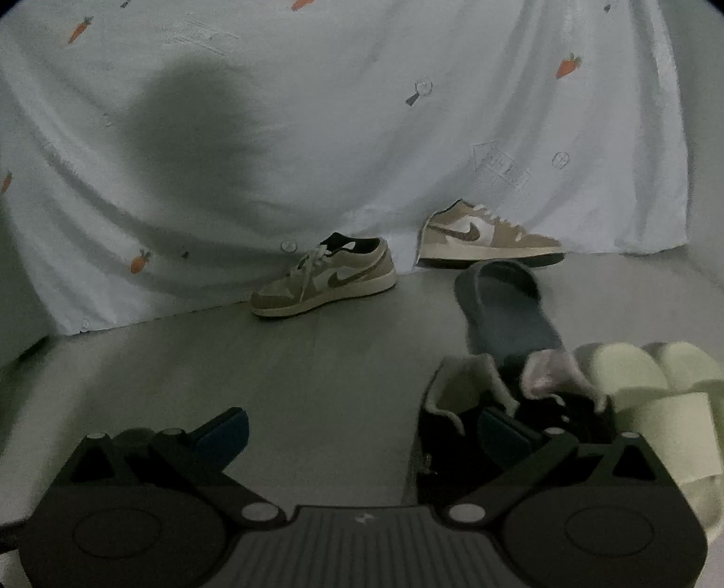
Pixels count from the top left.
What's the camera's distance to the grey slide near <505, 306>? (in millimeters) 422 millimeters
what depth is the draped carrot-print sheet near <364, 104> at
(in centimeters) 51.9 centimeters
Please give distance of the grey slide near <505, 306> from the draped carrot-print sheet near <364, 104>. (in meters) 0.387 meters
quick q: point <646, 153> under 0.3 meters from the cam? No
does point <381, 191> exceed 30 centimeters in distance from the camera Yes
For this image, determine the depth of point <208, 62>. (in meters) 0.458 meters
